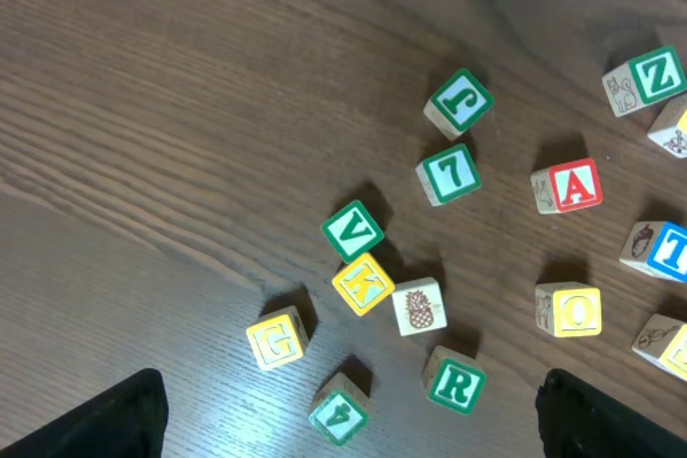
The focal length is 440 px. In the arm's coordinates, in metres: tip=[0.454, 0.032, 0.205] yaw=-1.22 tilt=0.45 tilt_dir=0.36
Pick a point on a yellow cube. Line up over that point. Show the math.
Yellow cube: at (364, 285)
Spot straight below the gripper: (347, 292)
Gap right in the image: about 0.011 m
Gap up in the image: about 0.004 m
Image right, in the arm's axes = (cos(yaw), sin(yaw)) = (cos(-1.22), sin(-1.22)) = (0.344, -0.939)
Image up, in the arm's axes = (-sin(yaw), cos(yaw)) = (0.939, 0.344)
Move = gap right * image right + gap up * image up = 0.011 * (0.344, -0.939) + 0.004 * (0.939, 0.344) = (0.008, -0.009) m
Goal = tip + move = (0.454, 0.032) + (0.008, -0.009) = (0.462, 0.023) m
Distance to move = sqrt(0.008^2 + (-0.009)^2) = 0.012 m
Lined up to begin with (within 0.02 m)? 0.012 < 0.02, so yes
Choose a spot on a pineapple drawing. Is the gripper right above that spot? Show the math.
Pineapple drawing: at (421, 319)
Spot straight below the gripper: (347, 292)
Gap right in the image: about 0.047 m
Gap up in the image: about -0.016 m
Image right, in the arm's axes = (cos(yaw), sin(yaw)) = (cos(-1.22), sin(-1.22)) = (0.344, -0.939)
Image up, in the arm's axes = (-sin(yaw), cos(yaw)) = (0.939, 0.344)
Move = gap right * image right + gap up * image up = 0.047 * (0.344, -0.939) + (-0.016) * (0.939, 0.344) = (0.001, -0.050) m
Goal = tip + move = (0.454, 0.032) + (0.001, -0.050) = (0.455, -0.018) m
Distance to move = sqrt(0.001^2 + (-0.050)^2) = 0.050 m
Lined up (within 0.02 m)? 0.050 >= 0.02, so no
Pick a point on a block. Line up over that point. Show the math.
Block: at (671, 343)
Spot straight below the gripper: (347, 292)
Gap right in the image: about 0.206 m
Gap up in the image: about -0.031 m
Image right, in the arm's axes = (cos(yaw), sin(yaw)) = (cos(-1.22), sin(-1.22)) = (0.344, -0.939)
Image up, in the arm's axes = (-sin(yaw), cos(yaw)) = (0.939, 0.344)
Move = gap right * image right + gap up * image up = 0.206 * (0.344, -0.939) + (-0.031) * (0.939, 0.344) = (0.042, -0.204) m
Goal = tip + move = (0.454, 0.032) + (0.042, -0.204) = (0.496, -0.172) m
Distance to move = sqrt(0.042^2 + (-0.204)^2) = 0.208 m
Lined up to begin with (within 0.02 m)? 0.208 >= 0.02, so no
